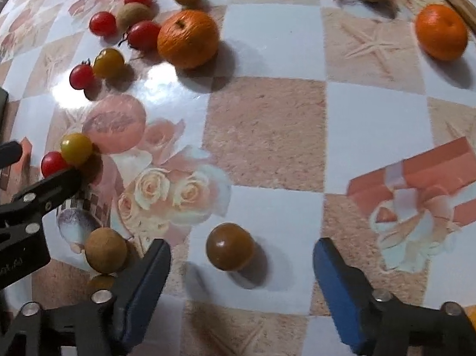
Out of the large orange at (188,37) and the brown round fruit at (229,246), which is bigger in real life?
A) the large orange
B) the brown round fruit
Answer:
A
To bring the brown round fruit at (229,246) over to the large orange at (188,37), does the robot need to move it down or up in the image?
A) up
B) down
Answer:
A
